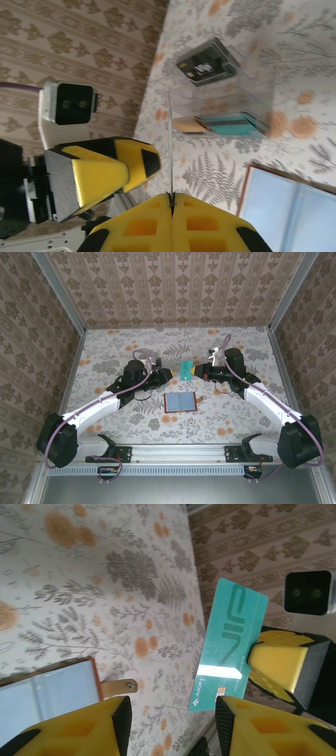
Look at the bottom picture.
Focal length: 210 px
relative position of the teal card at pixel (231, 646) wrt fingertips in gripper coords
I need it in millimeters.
40 mm to the right, then 2 mm up, then 51 mm forward

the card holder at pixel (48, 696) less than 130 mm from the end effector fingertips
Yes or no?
no

